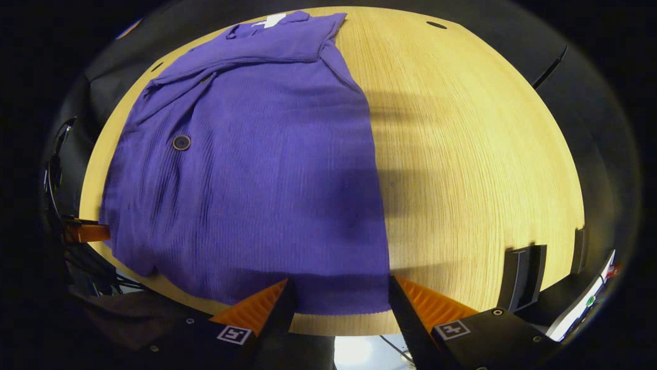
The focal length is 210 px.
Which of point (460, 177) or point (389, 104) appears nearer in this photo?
point (460, 177)

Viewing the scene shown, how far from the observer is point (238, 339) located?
0.055 meters

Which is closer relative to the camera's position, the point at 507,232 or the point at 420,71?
the point at 507,232

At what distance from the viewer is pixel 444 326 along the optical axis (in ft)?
0.188

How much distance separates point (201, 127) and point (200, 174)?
61 millimetres

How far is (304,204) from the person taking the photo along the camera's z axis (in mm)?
144

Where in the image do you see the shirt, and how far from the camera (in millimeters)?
(259, 155), 156 millimeters

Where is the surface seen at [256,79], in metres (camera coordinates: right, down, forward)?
(-0.082, -0.137, 0.190)

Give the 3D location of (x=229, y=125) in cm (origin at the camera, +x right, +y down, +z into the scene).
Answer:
(-9.3, -6.4, 16.8)

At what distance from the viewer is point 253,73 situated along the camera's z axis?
0.638 feet

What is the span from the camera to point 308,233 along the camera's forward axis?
138 millimetres

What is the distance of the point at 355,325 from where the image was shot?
0.396 ft

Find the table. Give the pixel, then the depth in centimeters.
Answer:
[485, 155], 15.0 centimeters

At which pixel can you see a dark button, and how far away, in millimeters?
(181, 142), 161 millimeters

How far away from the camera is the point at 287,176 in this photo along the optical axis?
0.492ft

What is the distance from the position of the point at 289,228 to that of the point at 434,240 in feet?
0.356

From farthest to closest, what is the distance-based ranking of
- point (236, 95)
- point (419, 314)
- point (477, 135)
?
point (236, 95) → point (477, 135) → point (419, 314)

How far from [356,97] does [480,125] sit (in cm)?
13.6

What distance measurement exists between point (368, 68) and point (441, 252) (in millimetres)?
231

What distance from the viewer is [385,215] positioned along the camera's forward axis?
141 mm

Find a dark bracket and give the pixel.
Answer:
(521,277)
